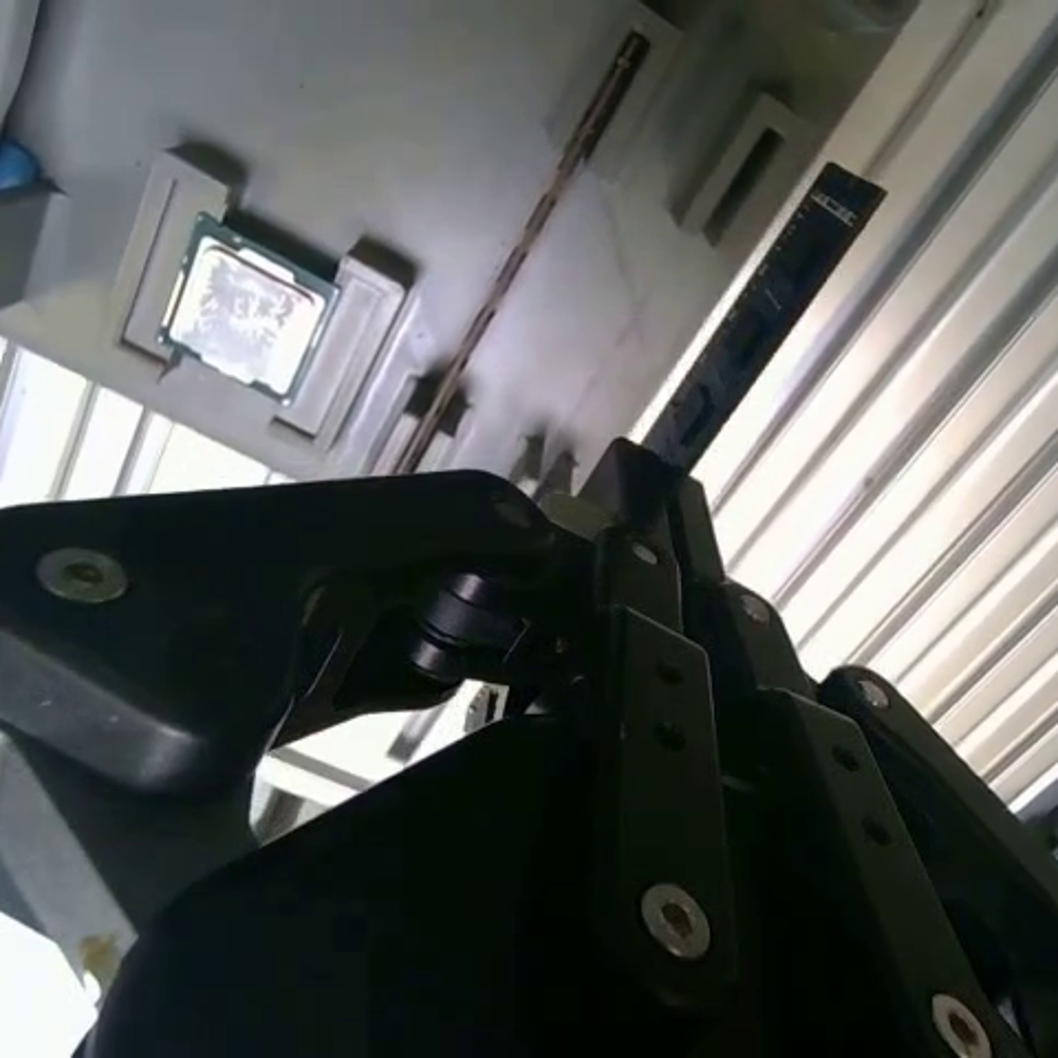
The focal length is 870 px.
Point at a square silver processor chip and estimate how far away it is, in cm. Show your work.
Location: (245, 314)
Edge pixels: (181, 281), (314, 344)
Size in the image = √((314 − 181)² + (344 − 281)²) = 147 px
Real size ≈ 3.6 cm
Distance from the camera = focal length × real size ÷ size in the image = 870 × 3.6 ÷ 147 = 21.3 cm
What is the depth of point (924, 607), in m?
0.293
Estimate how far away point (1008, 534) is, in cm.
27.8
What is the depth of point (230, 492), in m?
0.091
